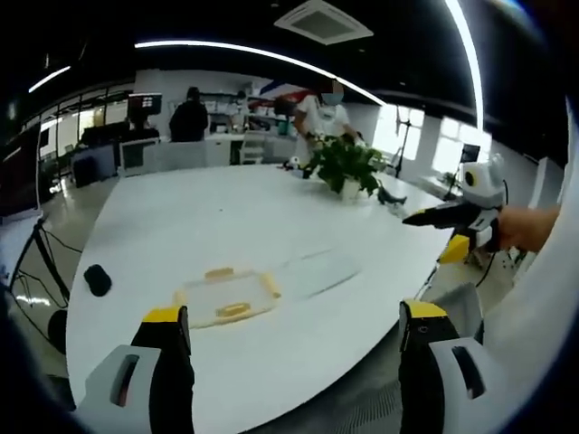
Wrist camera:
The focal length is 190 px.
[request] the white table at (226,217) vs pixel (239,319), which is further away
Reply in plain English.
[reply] The farther one is the white table at (226,217).
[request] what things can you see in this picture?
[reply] a white table, a potted plant, a clear container with yellowish clips, a flat clear piece, a small black object, black and grey grippers with yellow parts, a few people, ceiling lights and windows.
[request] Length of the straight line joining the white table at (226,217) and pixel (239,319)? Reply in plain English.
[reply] About 368 mm, straight-line.
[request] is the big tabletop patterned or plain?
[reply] plain white, no pattern
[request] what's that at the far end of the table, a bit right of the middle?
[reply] it's a leafy green plant in a white pot.
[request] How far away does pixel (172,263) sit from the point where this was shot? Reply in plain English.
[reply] Roughly 369 mm.
